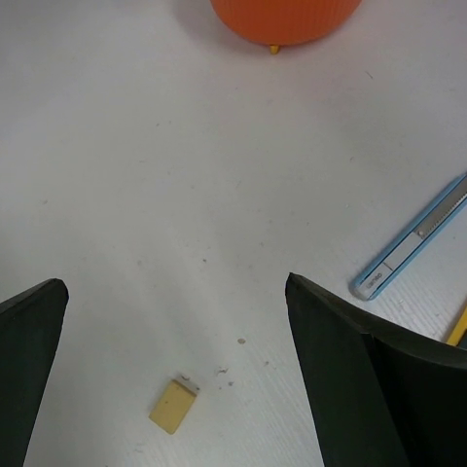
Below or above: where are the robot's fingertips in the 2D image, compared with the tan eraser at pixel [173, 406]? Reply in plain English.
In the 2D image, the robot's fingertips are above the tan eraser at pixel [173, 406].
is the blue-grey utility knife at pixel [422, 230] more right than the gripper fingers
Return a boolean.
true
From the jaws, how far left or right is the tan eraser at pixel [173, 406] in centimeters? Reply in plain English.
Probably 0.6 cm left.
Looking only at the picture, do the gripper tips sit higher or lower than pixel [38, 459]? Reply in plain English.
In the picture, the gripper tips appear higher than pixel [38, 459].
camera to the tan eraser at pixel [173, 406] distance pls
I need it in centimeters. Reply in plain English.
Estimated at 28.4 cm.
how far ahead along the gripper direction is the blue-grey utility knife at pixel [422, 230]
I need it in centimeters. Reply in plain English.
The blue-grey utility knife at pixel [422, 230]: 10.4 cm.
